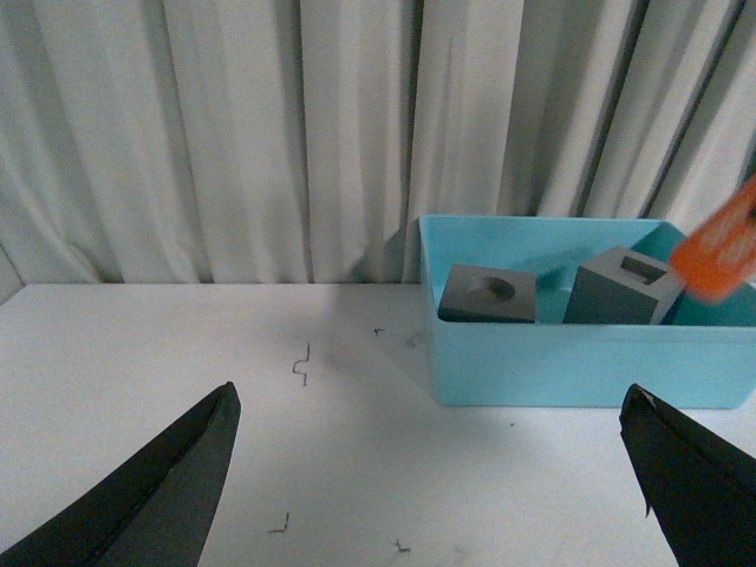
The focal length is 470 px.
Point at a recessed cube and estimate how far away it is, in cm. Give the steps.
Position in the image: (481, 294)
Endpoints: (443, 293), (535, 293)
Apparent span = 535 − 443 = 92 px
Actual span ≈ 9.1 cm
Distance = focal length × actual span ÷ apparent span = 470 × 9.1 ÷ 92 = 46.5 cm
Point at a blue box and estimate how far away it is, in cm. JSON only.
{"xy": [534, 375], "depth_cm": 42.7}
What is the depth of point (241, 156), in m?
0.54
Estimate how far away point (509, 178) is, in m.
0.58
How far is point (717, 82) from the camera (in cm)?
51.3
